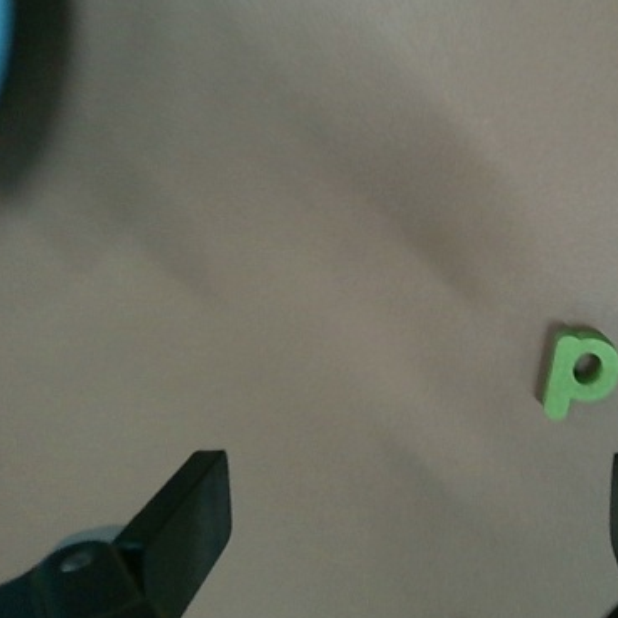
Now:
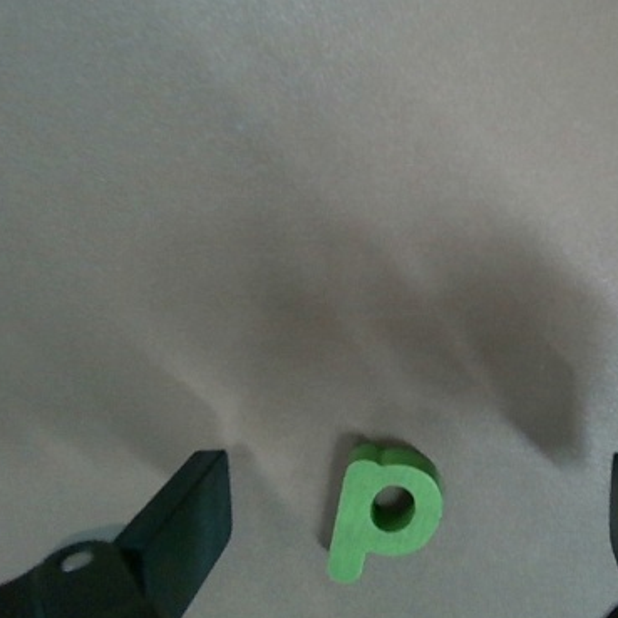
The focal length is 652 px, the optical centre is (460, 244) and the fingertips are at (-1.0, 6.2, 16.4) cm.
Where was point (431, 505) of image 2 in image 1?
[613, 365]
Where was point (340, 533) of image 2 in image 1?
[552, 385]
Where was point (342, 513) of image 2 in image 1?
[554, 372]
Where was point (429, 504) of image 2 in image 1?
[612, 365]
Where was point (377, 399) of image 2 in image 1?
[572, 299]
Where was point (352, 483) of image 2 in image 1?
[561, 351]
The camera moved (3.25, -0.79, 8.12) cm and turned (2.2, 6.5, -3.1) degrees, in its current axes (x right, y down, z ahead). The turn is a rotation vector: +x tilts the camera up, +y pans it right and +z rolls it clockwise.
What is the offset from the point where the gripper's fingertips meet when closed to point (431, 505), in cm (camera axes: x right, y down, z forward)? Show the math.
In image 1: (613, 365)
Lens distortion: small
With the camera's turn undone = (613, 365) rotated by (-2.2, -6.5, 3.1) degrees = (530, 395)
Disparity in y = 395 - 505 = -110 px
Pixels from centre = 395 - 244 = 151 px
Depth = (focal length * move down - pixels from centre * move ahead) / disparity = (652 * (-0.79) - 151 * 8.12) / (-110) = (-515.08 - 1226.12) / (-110) = -1741.2 / (-110) = 15.8 cm
Right of the camera = (x - centre x) * depth / focal length = (431 - 460) * 15.8 / 652 = -0.7 cm
Down from the camera = (y - centre y) * depth / focal length = (505 - 244) * 15.8 / 652 = 6.3 cm
Offset = (right, down, depth) - fingertips = (-0.7, 6.3, 15.8) - (-1.0, 6.2, 16.4) = (0.3, 0.1, -0.6) cm
Between the fingers? yes
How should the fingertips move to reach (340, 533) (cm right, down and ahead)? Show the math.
In image 1: (552, 385)
Lens distortion: small
With the camera's turn undone = (552, 385) rotated by (-2.2, -6.5, 3.1) degrees = (470, 413)
Disparity in x = 470 - 340 = 130 px
Pixels from centre = 470 - 460 = 10 px
Depth = (focal length * move right - pixels from centre * move ahead) / disparity = (652 * 3.25 - 10 * 8.12) / 130 = (2119 - 81.2) / 130 = 2037.8 / 130 = 15.7 cm
Right of the camera = (x - centre x) * depth / focal length = (340 - 460) * 15.7 / 652 = -2.9 cm
Down from the camera = (y - centre y) * depth / focal length = (533 - 244) * 15.7 / 652 = 7.0 cm
Offset = (right, down, depth) - fingertips = (-2.9, 7.0, 15.7) - (-1.0, 6.2, 16.4) = (-1.9, 0.8, -0.7) cm
Between the fingers? yes
